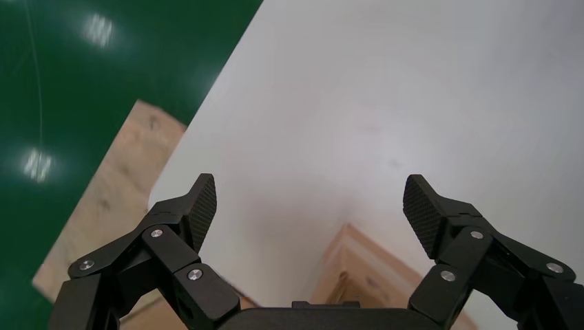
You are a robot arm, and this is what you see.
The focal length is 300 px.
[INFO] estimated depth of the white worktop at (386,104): 31.3 centimeters
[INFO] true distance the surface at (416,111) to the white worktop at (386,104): 3.2 centimeters
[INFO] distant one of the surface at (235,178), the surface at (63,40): The surface at (63,40)
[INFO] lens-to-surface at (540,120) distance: 29.7 centimeters
